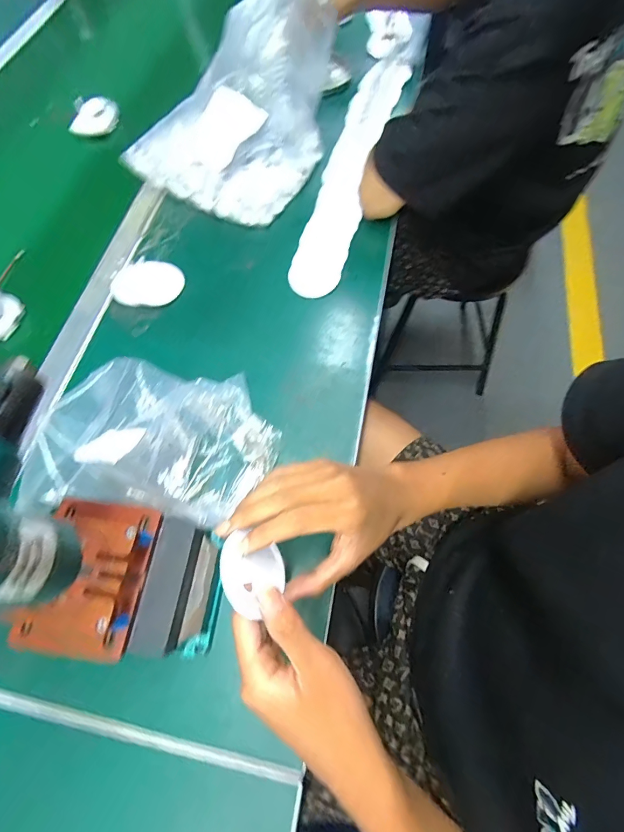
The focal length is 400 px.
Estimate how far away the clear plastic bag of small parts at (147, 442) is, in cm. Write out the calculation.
Endpoints: (40, 427), (278, 454)
Real span ≈ 24.1 cm
Apparent span = sqrt((278 - 40)^2 + (454 - 427)^2) = 240 px
Depth = focal length * real span / apparent span = 400 * 24.1 / 240 = 40.2 cm
